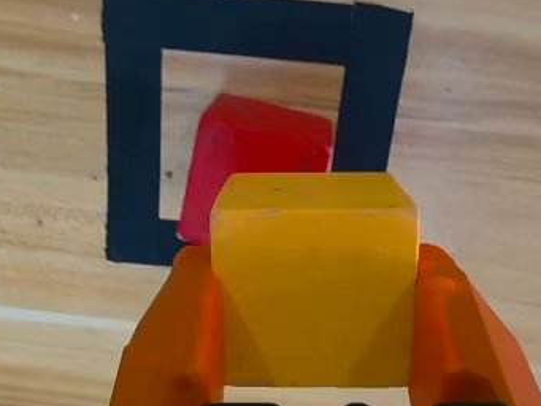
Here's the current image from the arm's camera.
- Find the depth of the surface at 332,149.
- Approximately 21.7 cm.
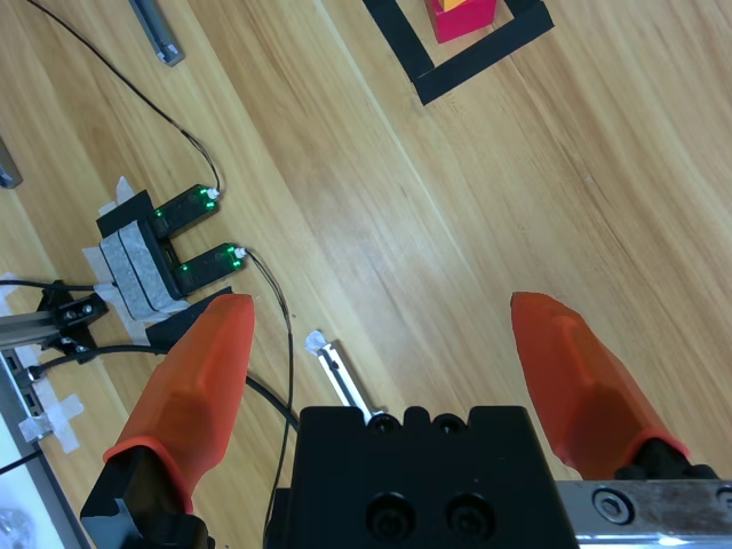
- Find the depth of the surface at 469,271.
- Approximately 32.6 cm.
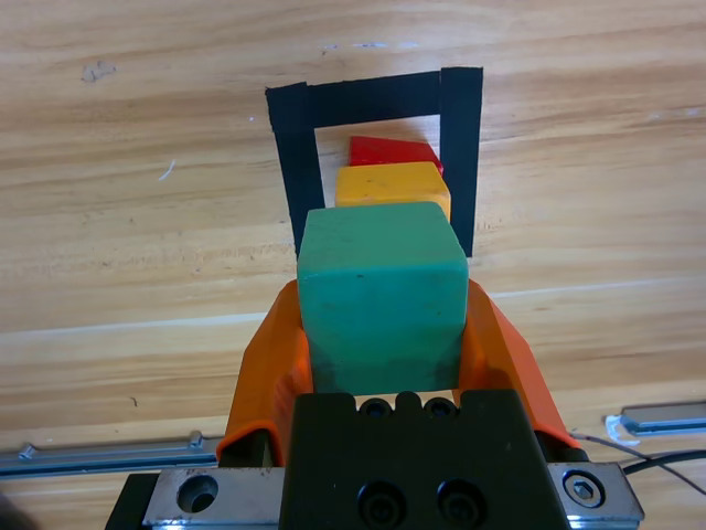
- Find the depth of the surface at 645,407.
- Approximately 32.2 cm.
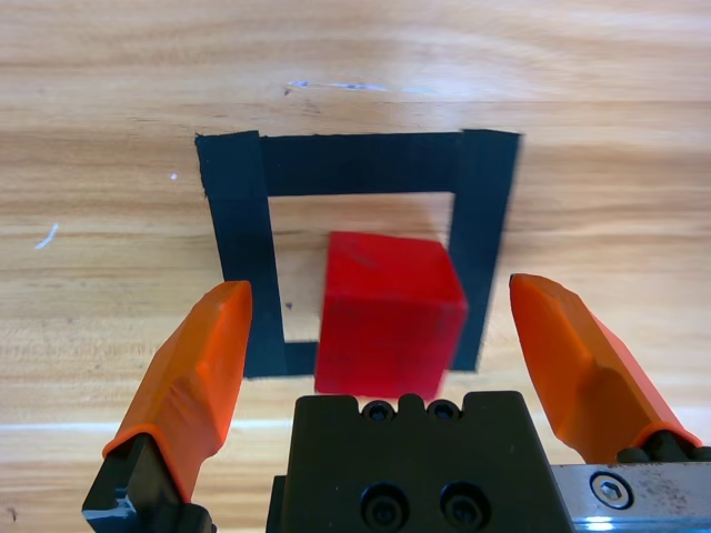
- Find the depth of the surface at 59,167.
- Approximately 13.9 cm.
